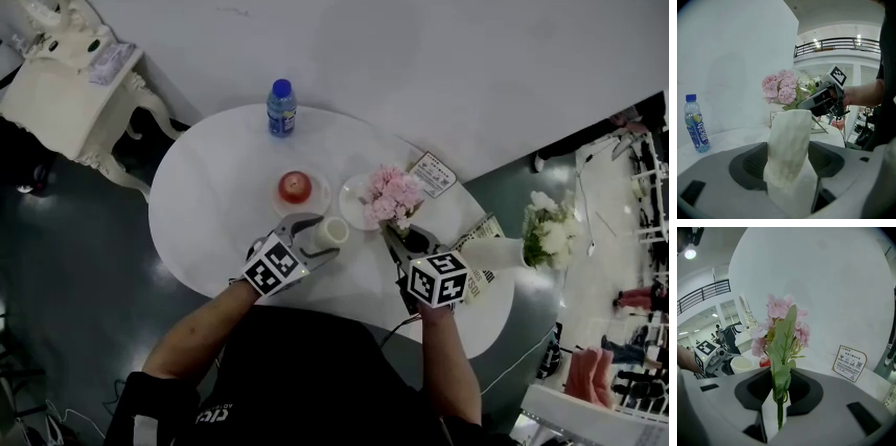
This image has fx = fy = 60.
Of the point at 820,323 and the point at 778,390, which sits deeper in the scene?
The point at 820,323
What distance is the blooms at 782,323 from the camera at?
Approx. 8.7 centimeters
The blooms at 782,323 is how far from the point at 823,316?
Approx. 29.2 centimeters
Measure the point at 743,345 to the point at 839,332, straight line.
Approx. 115.2 centimeters
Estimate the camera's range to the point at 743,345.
Approx. 90.4 centimeters
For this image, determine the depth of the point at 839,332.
Approx. 26.8 centimeters
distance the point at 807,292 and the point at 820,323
Approx. 17.4 centimeters
